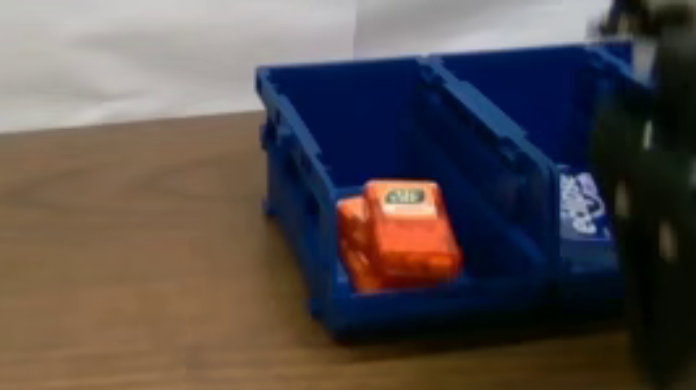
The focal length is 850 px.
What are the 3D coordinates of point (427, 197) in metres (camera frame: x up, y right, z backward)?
(-0.002, 0.036, -0.418)

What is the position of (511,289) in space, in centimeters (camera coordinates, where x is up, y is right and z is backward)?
(-4.2, 7.0, -39.9)

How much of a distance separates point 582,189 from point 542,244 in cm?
9.5

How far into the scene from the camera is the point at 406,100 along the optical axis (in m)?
0.51

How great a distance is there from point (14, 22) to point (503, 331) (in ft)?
1.22

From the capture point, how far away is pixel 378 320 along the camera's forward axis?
0.39m

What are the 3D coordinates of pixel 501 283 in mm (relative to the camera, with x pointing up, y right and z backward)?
(-40, 65, -396)

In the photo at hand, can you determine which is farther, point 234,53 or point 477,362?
point 234,53

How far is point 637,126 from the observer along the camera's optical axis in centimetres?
26.1

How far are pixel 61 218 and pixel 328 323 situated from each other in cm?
19.2

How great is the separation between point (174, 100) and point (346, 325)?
0.28 metres

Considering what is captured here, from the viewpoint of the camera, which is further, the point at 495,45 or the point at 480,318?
the point at 495,45

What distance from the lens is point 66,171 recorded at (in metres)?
0.54

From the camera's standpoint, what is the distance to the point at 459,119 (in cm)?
45.3

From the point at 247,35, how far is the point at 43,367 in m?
0.31

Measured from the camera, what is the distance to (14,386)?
35.6cm

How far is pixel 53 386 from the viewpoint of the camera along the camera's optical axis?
35.8 centimetres

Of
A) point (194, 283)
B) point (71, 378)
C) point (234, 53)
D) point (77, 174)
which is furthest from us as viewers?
point (234, 53)

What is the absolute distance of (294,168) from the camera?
431 mm

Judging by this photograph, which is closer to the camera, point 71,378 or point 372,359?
point 71,378

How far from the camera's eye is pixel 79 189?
1.700 feet

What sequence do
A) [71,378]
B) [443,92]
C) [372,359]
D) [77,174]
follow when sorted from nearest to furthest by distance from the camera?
[71,378] < [372,359] < [443,92] < [77,174]

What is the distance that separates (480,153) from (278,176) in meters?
0.10
